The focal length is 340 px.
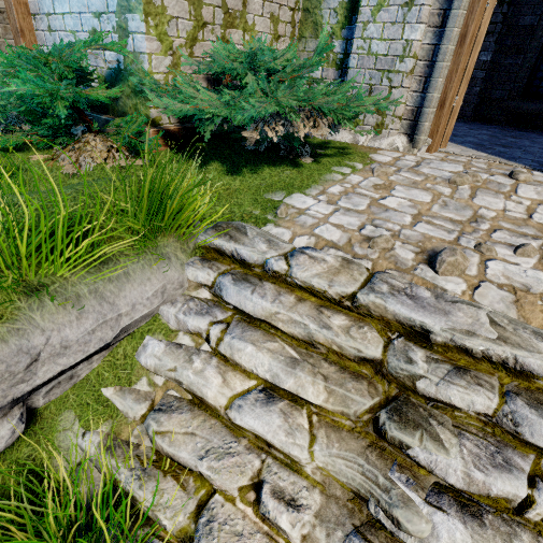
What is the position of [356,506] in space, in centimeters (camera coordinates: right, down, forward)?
(49, 138, 202)

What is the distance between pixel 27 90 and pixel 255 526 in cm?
420

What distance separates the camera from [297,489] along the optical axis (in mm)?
2078

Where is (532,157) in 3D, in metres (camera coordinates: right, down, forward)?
(4.04, -1.76, 5.48)

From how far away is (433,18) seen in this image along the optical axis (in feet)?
15.0

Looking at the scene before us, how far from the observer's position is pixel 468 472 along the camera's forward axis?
1.87 meters

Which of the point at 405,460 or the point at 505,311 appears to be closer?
the point at 405,460

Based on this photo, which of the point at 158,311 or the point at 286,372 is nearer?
the point at 286,372

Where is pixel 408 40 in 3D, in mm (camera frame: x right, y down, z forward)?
(1834, -3117, 4727)

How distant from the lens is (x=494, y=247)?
2998mm

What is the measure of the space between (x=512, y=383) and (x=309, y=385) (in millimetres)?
1242

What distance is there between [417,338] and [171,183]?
2182mm

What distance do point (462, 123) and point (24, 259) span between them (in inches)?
391

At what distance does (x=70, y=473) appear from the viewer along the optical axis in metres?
2.27

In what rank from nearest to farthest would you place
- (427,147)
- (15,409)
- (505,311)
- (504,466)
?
1. (504,466)
2. (15,409)
3. (505,311)
4. (427,147)

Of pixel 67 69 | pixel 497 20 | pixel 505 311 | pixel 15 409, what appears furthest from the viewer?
pixel 497 20

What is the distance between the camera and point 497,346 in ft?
7.06

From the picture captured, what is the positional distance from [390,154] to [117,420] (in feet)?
15.4

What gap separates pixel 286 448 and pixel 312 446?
0.53ft

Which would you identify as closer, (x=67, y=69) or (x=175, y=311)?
(x=175, y=311)

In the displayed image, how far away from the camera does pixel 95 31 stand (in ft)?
14.0

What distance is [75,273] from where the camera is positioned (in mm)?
2282

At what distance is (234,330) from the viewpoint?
2.67m
